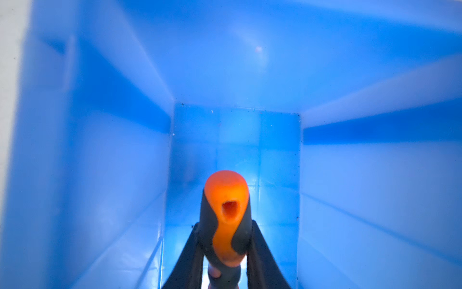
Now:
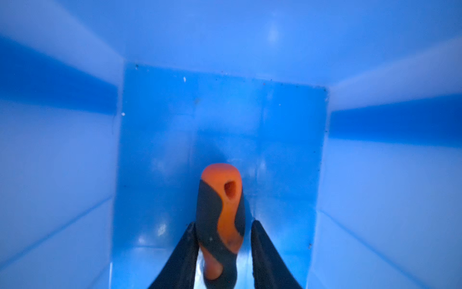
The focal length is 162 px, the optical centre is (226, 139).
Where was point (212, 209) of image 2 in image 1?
moved
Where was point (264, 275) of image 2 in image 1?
on the gripper
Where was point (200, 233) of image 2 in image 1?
on the gripper
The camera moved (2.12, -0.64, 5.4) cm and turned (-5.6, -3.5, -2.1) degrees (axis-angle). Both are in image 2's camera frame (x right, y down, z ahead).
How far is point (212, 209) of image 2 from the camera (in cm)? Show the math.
In image 1: it moved, so can't triangulate
Depth by eye: about 7.8 cm
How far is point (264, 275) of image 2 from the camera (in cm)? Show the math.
In image 1: it moves with the camera, so can't triangulate
Depth by eye: about 6.7 cm
